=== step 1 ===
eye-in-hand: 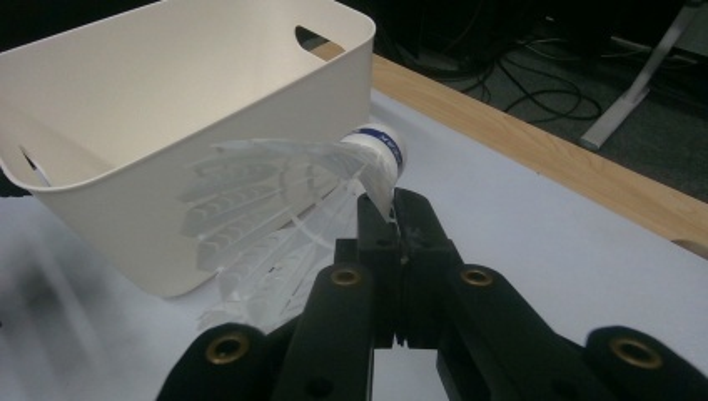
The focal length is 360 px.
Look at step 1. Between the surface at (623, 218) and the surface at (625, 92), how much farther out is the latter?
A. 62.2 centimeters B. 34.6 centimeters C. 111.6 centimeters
C
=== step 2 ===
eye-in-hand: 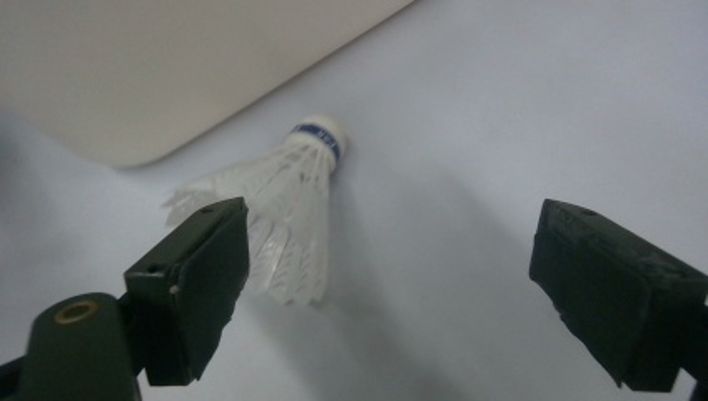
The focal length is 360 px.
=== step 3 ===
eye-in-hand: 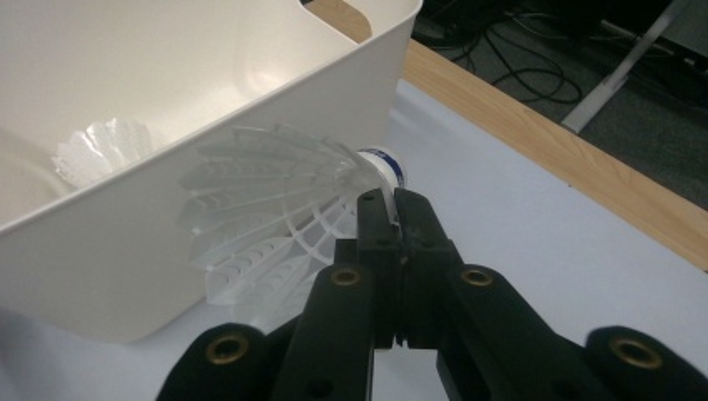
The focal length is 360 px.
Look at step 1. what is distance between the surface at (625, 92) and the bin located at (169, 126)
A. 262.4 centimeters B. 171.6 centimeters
B
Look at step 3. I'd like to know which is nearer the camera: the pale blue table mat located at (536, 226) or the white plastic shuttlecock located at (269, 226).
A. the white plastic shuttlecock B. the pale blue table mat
A
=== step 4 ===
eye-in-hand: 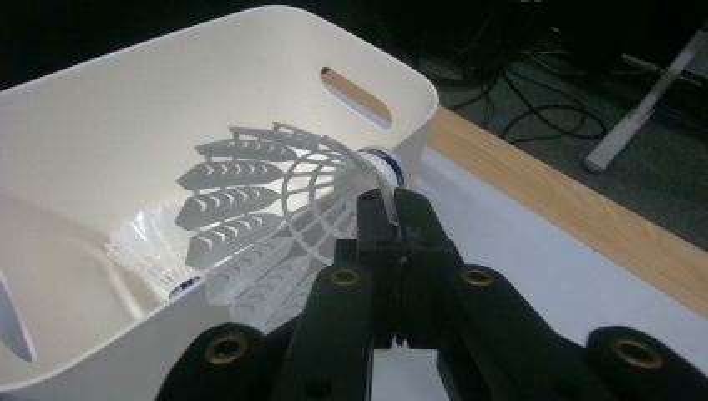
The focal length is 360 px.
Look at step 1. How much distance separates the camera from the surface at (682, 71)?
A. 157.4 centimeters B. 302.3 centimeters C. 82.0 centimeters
A
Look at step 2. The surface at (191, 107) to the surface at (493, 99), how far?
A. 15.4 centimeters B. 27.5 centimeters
A
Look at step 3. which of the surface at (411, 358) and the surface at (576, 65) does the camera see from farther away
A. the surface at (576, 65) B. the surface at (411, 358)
A
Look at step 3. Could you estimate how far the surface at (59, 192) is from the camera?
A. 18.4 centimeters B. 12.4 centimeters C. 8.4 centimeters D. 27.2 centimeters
D
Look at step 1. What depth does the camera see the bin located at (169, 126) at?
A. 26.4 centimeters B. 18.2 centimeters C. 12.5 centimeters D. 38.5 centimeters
D
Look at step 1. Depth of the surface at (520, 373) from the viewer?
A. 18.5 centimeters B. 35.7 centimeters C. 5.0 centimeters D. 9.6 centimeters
C
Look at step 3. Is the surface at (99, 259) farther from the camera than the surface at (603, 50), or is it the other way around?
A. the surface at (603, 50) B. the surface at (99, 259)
A
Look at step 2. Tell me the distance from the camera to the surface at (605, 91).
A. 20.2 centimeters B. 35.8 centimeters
A
